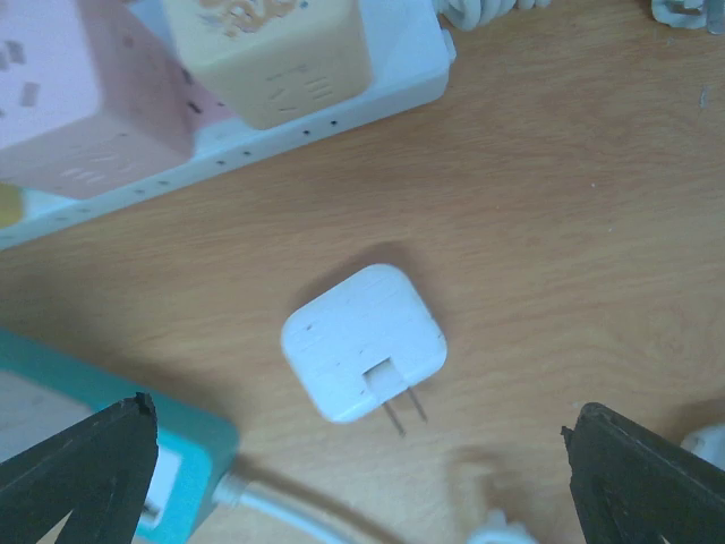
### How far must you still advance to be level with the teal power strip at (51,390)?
7.5 centimeters

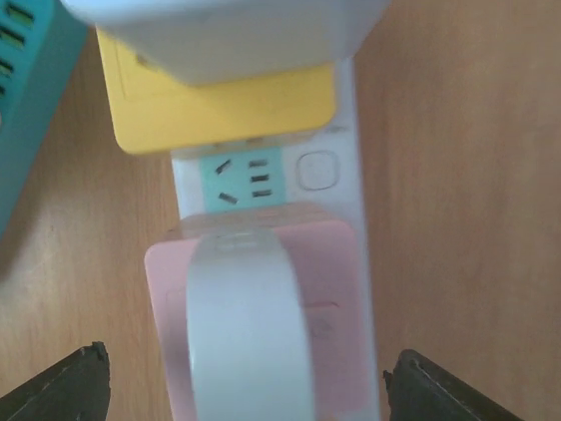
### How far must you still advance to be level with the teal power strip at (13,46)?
9.9 centimeters

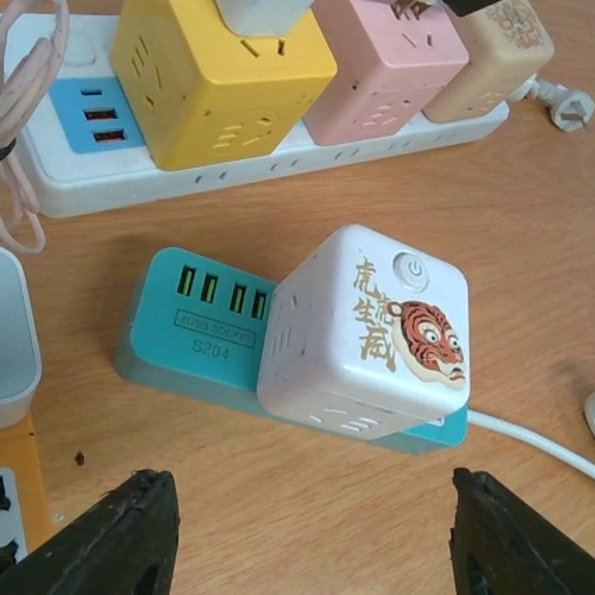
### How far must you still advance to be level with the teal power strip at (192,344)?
10.7 centimeters

